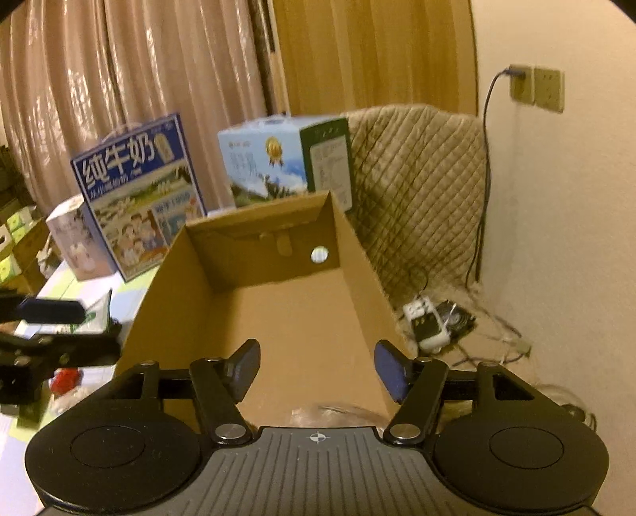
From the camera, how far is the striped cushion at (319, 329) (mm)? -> no striped cushion visible
Where in the image do you see the white power strip, and how far from the camera (in mm)? -> (425, 322), 659mm
Report the depth value at the quilted beige cushion at (417, 191). (Unit: mm) -> about 685mm
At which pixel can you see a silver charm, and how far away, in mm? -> can't see any silver charm
